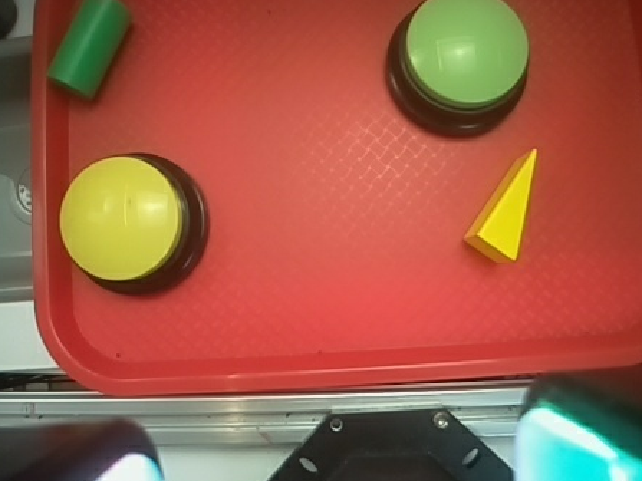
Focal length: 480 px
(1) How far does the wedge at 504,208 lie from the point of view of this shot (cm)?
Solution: 26.4 cm.
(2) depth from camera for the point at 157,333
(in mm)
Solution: 293 mm.
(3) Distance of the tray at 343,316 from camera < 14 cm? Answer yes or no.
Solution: No.
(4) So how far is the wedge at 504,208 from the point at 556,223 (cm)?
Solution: 5.3 cm.
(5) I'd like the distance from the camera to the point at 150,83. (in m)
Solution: 0.312 m.
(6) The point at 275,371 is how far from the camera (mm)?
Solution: 280 mm.
